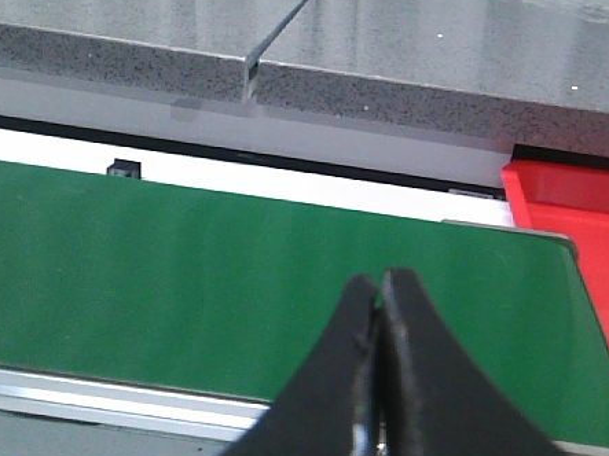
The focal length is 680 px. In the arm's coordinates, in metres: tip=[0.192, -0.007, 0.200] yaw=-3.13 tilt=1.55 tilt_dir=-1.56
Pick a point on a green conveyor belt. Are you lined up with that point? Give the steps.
Green conveyor belt: at (118, 279)
Going straight down, the gripper lands: below the image
Error right in the image ≈ -0.110 m
Error up in the image ≈ 0.164 m
Image right, in the arm's axes = (cos(yaw), sin(yaw)) = (cos(-3.13), sin(-3.13)) = (-1.000, -0.012)
Image up, in the arm's axes = (-sin(yaw), cos(yaw)) = (0.012, -1.000)
Move = error right · image right + error up · image up = -0.110 · (-1.000, -0.012) + 0.164 · (0.012, -1.000) = (0.112, -0.163) m
New position = tip + move = (0.192, -0.007) + (0.112, -0.163) = (0.304, -0.170) m
Length of the move = √(0.112² + (-0.163)²) = 0.198 m
Lined up (within 0.02 m)? 0.198 ≥ 0.02, so no
